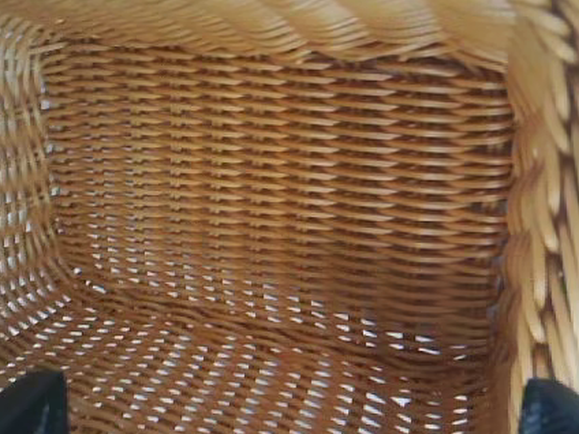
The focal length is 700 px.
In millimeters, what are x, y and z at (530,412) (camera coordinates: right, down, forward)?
(40, 32, 115)

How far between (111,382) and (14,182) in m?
0.113

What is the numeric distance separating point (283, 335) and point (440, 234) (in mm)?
88

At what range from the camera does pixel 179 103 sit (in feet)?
1.012

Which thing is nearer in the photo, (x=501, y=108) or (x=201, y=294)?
(x=501, y=108)

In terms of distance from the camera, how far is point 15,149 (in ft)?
1.111

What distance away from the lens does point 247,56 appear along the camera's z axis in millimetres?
283

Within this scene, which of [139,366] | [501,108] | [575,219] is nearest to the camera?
[575,219]

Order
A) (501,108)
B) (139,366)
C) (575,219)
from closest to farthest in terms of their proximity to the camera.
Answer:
(575,219) < (501,108) < (139,366)

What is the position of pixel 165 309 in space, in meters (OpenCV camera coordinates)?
(-0.060, 0.045, 0.340)

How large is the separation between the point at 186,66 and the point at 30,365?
149 mm

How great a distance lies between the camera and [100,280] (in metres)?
0.360

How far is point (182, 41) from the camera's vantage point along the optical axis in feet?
0.937

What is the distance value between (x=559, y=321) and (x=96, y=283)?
25.5 cm

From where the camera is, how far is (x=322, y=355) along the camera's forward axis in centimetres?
29.6

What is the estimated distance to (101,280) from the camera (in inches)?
14.17

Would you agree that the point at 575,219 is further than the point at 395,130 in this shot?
No

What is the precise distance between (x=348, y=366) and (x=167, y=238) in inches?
4.19

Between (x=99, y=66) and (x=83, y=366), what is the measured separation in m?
0.138

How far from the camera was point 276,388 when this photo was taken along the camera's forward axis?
284 mm

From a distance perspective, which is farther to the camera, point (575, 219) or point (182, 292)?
point (182, 292)

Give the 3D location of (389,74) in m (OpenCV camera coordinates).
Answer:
(0.036, -0.051, 0.254)

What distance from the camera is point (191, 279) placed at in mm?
329
